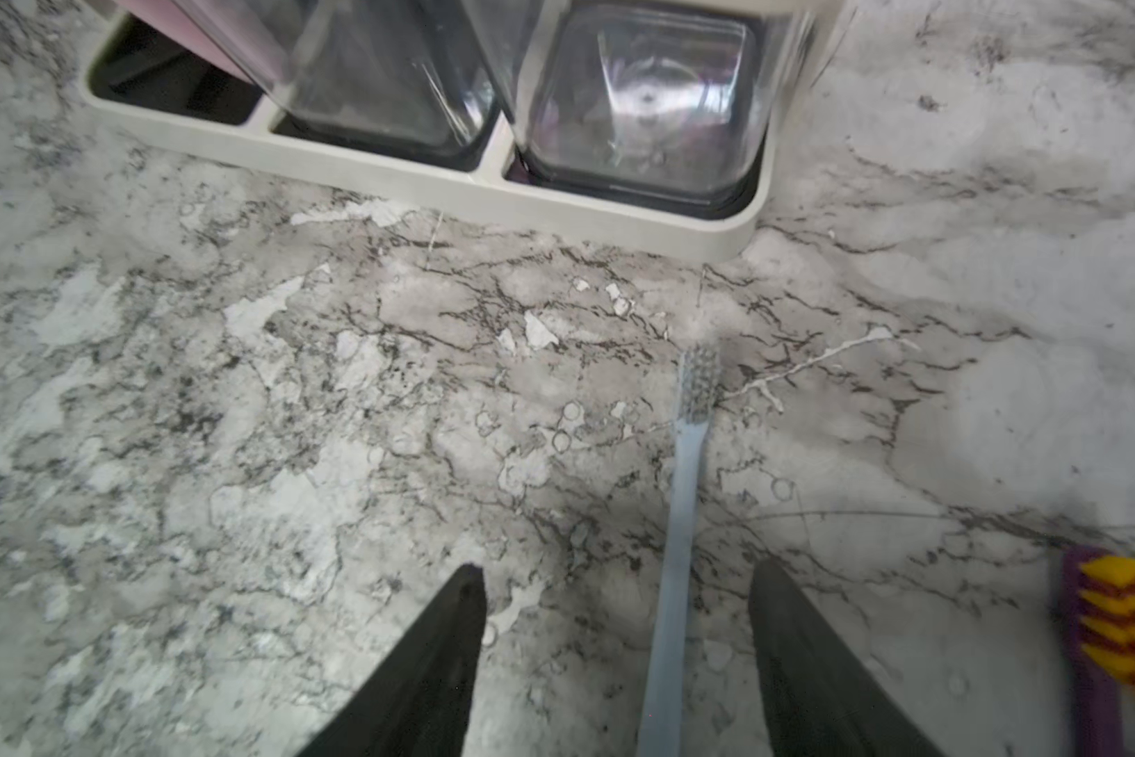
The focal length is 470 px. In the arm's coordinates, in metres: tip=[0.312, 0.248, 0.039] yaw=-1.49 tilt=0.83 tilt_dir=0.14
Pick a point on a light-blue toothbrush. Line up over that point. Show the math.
Light-blue toothbrush: pixel (699, 364)
Where the gripper would land: (627, 579)
Offset right in the image ≈ 0.020 m
Offset up in the image ≈ 0.053 m
Image right, in the arm's axes = (cos(yaw), sin(yaw)) = (cos(-1.49), sin(-1.49)) = (0.081, -0.997)
Image up, in the arm's axes = (-sin(yaw), cos(yaw)) = (0.997, 0.081)
Move = offset right * image right + offset up * image up = 0.020 * (0.081, -0.997) + 0.053 * (0.997, 0.081) = (0.054, -0.016) m
Goal = tip + move = (0.312, 0.248) + (0.054, -0.016) = (0.366, 0.232) m
Length of the move = sqrt(0.054^2 + (-0.016)^2) = 0.056 m
Lined up to begin with (within 0.02 m)? 0.056 >= 0.02, so no
